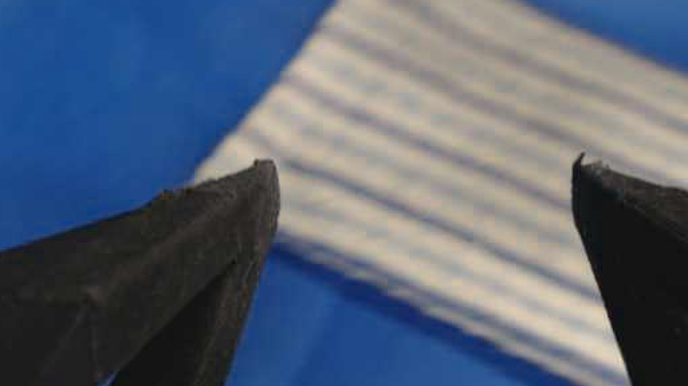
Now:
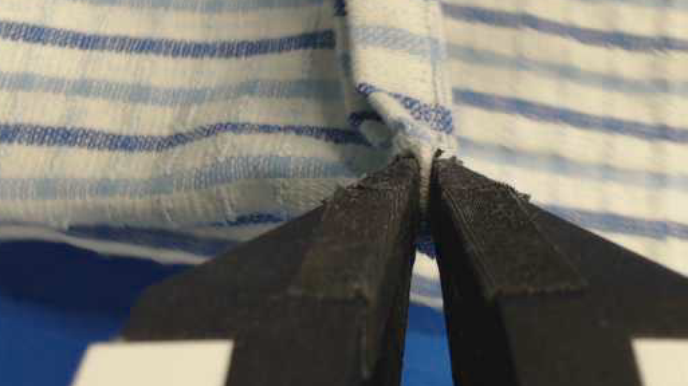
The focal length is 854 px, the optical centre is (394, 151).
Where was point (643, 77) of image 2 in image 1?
out of view
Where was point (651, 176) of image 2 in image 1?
out of view
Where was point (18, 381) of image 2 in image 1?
out of view
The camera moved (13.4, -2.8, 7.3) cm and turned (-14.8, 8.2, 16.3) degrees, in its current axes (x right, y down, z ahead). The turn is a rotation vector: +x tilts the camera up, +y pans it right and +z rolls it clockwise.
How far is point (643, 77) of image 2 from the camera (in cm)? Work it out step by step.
Match in image 1: out of view, so can't triangulate
Depth ~ 23.5 cm
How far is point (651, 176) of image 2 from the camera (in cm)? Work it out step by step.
Match in image 1: out of view, so can't triangulate
Depth ~ 22.3 cm
